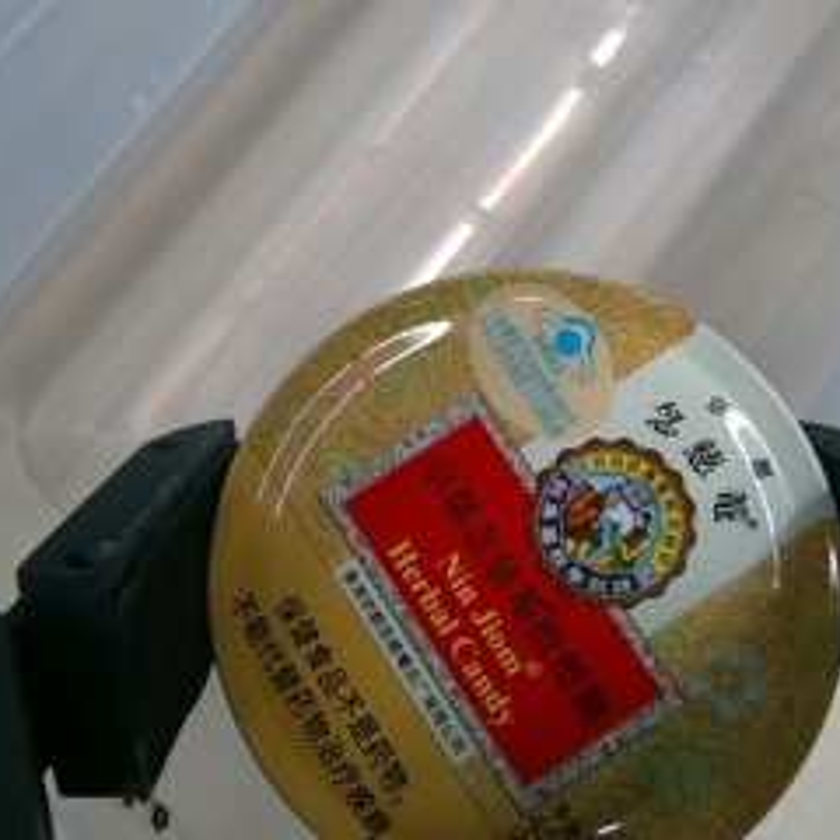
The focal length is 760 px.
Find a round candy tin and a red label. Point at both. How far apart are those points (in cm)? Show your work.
Round candy tin: pixel (530, 603), depth ≈ 7.8 cm
Red label: pixel (554, 680), depth ≈ 7.8 cm
Difference in the image plane ≈ 0.8 cm
Depth difference = 7.8 - 7.8 = 0.0 cm
Straight-line distance = √(difference in the image plane² + depth difference²) = √(0.8² + 0.0²) = 0.8 cm
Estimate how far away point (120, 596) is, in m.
0.07
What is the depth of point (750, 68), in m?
0.24
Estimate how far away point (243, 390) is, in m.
0.23
